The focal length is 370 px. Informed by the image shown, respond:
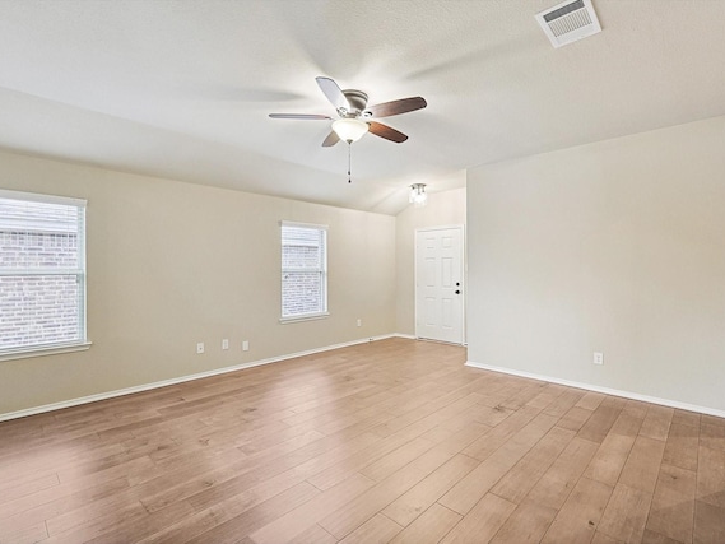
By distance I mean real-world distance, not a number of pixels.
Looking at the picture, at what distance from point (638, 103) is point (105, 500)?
4761mm

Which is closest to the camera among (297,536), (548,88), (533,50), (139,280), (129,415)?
(297,536)

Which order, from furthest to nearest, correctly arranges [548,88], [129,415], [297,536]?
[129,415]
[548,88]
[297,536]

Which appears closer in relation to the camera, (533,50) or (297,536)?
(297,536)

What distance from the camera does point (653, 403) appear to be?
3.71m

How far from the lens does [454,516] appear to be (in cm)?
203

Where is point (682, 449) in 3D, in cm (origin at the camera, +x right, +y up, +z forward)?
(237, -131, 281)

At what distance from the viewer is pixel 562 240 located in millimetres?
4295

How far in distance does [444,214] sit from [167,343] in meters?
4.79

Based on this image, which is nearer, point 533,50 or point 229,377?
point 533,50

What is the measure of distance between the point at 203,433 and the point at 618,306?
417 cm

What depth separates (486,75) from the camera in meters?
2.66

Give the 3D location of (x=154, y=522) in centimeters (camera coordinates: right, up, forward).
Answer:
(-111, -134, 197)

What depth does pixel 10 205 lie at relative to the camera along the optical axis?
11.2ft

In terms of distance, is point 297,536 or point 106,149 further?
point 106,149

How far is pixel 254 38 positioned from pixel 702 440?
169 inches

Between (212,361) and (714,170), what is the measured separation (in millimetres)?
5694

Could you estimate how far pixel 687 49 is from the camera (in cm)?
236

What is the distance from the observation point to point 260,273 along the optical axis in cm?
532

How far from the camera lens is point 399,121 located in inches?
138

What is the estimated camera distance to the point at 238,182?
15.9 feet

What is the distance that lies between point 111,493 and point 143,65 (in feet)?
8.86

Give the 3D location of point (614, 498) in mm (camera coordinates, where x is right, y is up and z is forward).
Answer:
(1467, -1320, 2203)
